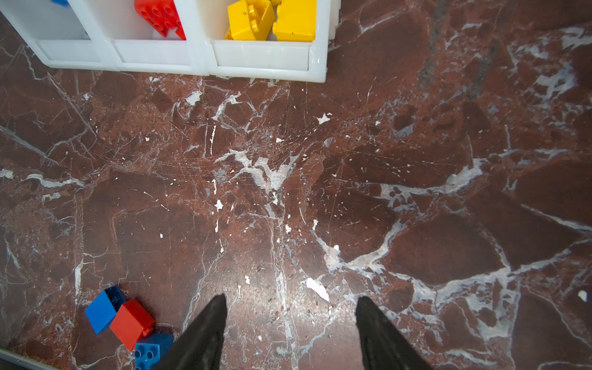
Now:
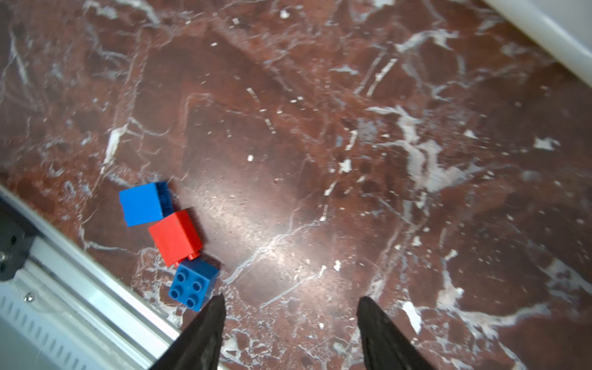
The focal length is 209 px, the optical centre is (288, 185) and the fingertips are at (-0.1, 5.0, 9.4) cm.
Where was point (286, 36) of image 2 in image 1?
[153, 149]
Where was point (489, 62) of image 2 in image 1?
[265, 95]
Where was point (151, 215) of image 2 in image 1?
[108, 315]
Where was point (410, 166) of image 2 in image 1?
[256, 180]
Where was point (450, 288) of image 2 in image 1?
[329, 250]
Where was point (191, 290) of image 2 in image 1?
[149, 361]
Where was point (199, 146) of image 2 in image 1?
[129, 247]
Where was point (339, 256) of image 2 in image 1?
[245, 271]
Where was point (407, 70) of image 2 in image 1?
[224, 127]
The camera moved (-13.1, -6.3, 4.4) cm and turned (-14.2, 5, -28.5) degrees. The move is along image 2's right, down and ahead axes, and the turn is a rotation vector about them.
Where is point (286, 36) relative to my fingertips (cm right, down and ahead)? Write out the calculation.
In image 1: (153, 149)
Lens distortion: small
Corrected for the turn = (153, 149) rotated by (14.2, -5, 28.5) degrees = (162, 10)
Disparity in x = 162 - 286 = -124 px
Pixels from centre = 162 - 288 = -126 px
Depth = (focal length * move right - pixels from centre * move ahead) / disparity = (209 * (-13.1) - (-126) * 4.4) / (-124) = (-2737.9 - (-554.4)) / (-124) = -2183.5 / (-124) = 17.6 cm
Right of the camera ≈ -0.1 cm
Down from the camera ≈ -11.8 cm
From the fingertips = (right, down, depth) - fingertips = (-0.1, -11.8, 17.6) - (-0.1, 5.0, 9.4) = (0.0, -16.8, 8.2) cm
Between the fingers? no
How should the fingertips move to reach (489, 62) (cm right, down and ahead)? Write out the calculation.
In image 1: (265, 95)
Lens distortion: small
Corrected for the turn = (265, 95) rotated by (14.2, -5, 28.5) degrees = (310, 21)
Disparity in x = 310 - 489 = -179 px
Pixels from centre = 310 - 288 = 22 px
Depth = (focal length * move right - pixels from centre * move ahead) / disparity = (209 * (-13.1) - 22 * 4.4) / (-179) = (-2737.9 - 96.8) / (-179) = -2834.7 / (-179) = 15.8 cm
Right of the camera ≈ 15.2 cm
Down from the camera ≈ -8.7 cm
From the fingertips = (right, down, depth) - fingertips = (15.2, -8.7, 15.8) - (-0.1, 5.0, 9.4) = (15.3, -13.7, 6.4) cm
Between the fingers? no
